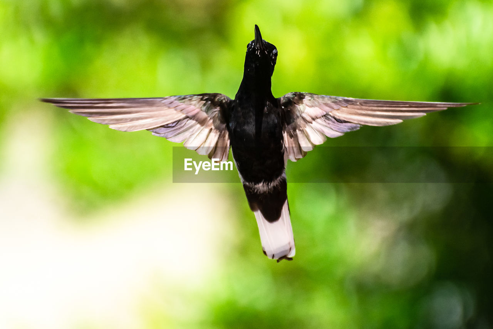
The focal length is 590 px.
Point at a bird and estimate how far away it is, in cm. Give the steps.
Position in the image: (253, 131)
Opposite edges: (40, 98), (466, 105)
Size in pixels = √((466 - 40)² + (105 - 98)²) = 426 px
True size ≈ 15.0 cm
Distance = focal length · true size / size in pixels = 590 · 15.0 / 426 = 20.8 cm
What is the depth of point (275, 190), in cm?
22.7
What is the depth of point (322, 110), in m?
0.209
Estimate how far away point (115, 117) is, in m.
0.181
